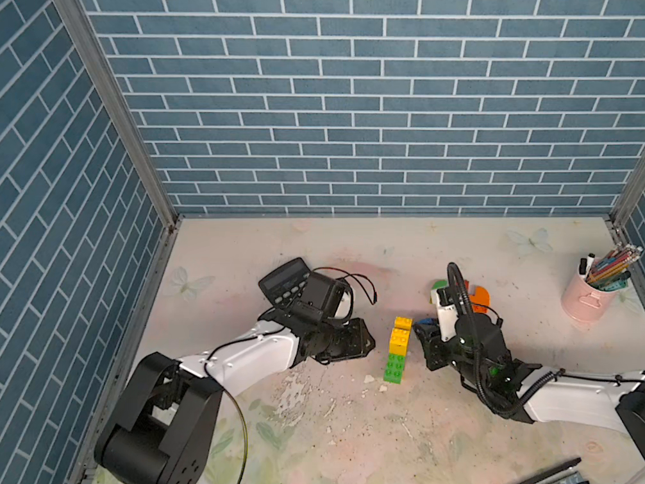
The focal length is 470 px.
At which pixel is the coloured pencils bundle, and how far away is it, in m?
(608, 272), 0.970 m
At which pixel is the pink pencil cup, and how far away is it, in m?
(586, 302), 0.983 m
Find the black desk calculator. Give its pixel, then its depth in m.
(273, 287), 1.058 m
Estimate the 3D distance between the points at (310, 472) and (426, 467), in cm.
20.7
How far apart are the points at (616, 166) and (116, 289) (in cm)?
120.2
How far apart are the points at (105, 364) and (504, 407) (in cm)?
81.7
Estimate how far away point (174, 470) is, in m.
0.450
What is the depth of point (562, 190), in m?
1.214
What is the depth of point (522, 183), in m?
1.196
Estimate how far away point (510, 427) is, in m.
0.888
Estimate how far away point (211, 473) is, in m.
0.834
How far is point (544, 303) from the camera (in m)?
1.064
